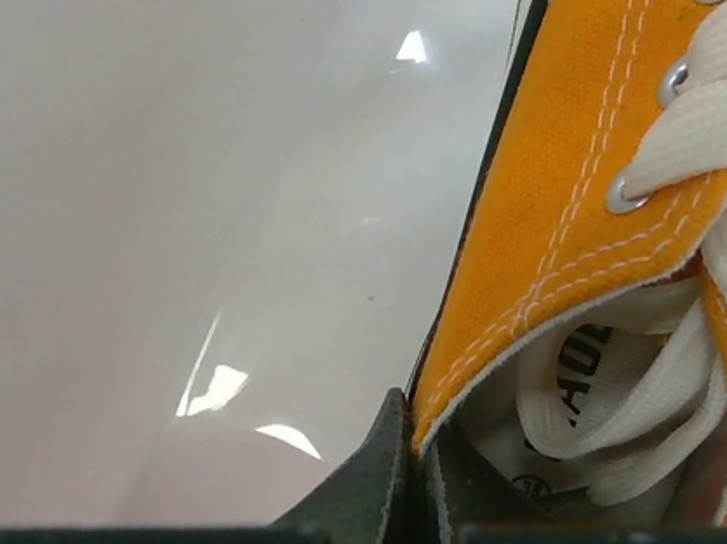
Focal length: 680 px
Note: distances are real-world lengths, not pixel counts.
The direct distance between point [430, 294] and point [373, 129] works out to 0.06 m.
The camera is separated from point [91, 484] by 0.23 m.
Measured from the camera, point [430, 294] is 0.22 m away.
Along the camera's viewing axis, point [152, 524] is 0.23 m out.
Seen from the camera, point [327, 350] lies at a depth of 0.22 m.
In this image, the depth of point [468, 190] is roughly 0.21 m.
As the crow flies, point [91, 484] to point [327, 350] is 0.09 m.
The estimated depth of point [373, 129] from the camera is 0.22 m.
